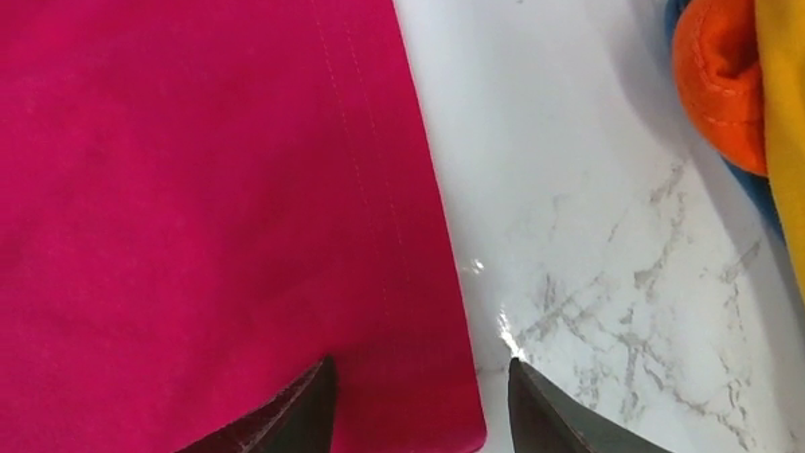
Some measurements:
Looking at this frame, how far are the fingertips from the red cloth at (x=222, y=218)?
7.0 cm.
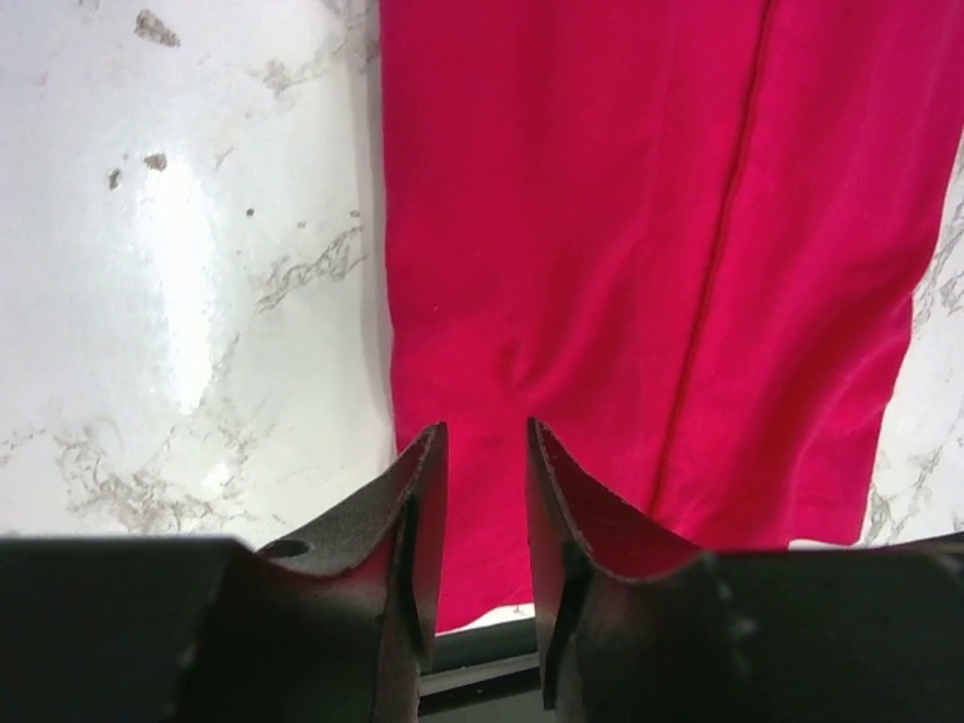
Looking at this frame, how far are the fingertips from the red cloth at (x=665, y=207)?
11.4 cm.
